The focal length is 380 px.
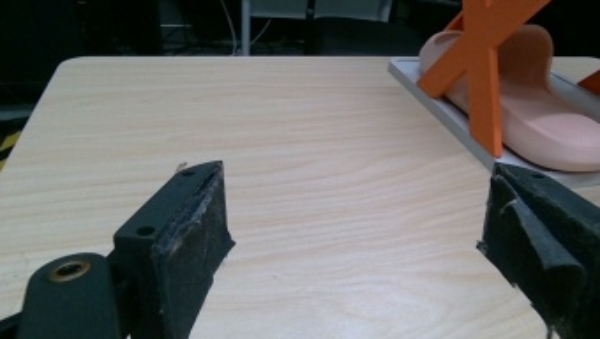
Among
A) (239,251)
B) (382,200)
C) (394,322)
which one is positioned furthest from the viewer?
(382,200)

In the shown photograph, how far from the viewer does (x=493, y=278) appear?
0.717 feet

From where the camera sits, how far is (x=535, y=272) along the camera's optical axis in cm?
7.7

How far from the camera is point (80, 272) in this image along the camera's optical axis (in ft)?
0.22

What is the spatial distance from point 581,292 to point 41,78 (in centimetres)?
173.3

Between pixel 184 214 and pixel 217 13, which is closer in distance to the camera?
pixel 184 214

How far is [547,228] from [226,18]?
2.18 meters

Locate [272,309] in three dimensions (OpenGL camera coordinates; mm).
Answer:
(-13, -71, -194)

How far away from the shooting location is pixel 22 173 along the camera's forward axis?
0.27m

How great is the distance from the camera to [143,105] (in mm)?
355

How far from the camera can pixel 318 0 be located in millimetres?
1833

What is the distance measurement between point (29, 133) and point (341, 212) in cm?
24.7

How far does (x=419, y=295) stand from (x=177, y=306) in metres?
0.16

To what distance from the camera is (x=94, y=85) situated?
378 mm

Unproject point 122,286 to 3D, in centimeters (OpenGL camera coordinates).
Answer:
(-3.0, -2.0, -6.8)

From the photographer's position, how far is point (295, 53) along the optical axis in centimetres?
207.8

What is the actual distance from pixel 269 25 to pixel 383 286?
6.787 feet

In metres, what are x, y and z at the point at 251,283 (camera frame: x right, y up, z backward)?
(-0.025, -0.060, -0.206)

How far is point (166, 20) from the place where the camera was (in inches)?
83.04

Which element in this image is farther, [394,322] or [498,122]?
[498,122]

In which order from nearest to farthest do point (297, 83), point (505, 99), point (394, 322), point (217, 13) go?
point (394, 322) < point (505, 99) < point (297, 83) < point (217, 13)

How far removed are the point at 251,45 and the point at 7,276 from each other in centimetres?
206.0

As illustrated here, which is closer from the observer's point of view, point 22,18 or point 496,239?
point 496,239
